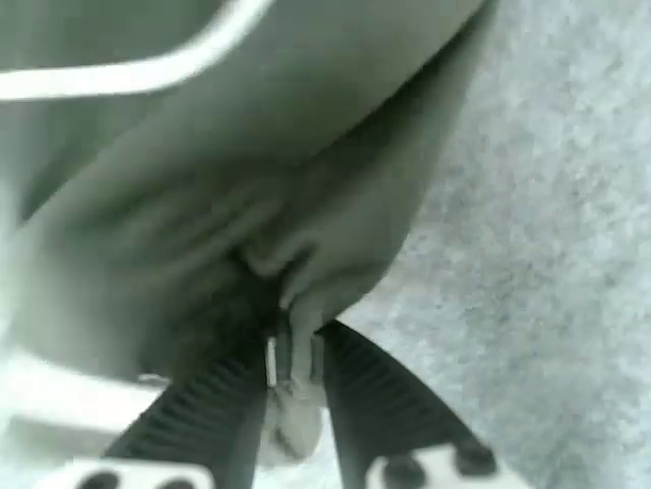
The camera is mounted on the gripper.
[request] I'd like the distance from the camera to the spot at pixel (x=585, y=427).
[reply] 18.2 centimeters
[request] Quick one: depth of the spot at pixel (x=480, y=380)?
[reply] 17.2 centimeters
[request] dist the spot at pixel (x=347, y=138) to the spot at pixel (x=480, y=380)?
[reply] 10.6 centimeters
